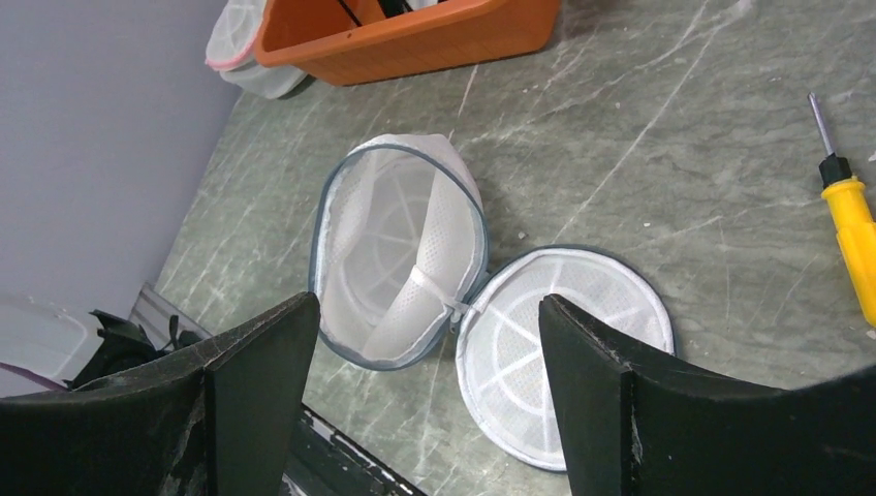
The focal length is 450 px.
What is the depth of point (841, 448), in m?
0.040
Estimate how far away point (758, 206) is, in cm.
28.7
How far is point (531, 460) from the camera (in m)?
0.308
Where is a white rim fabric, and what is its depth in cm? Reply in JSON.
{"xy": [400, 255], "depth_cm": 42.9}
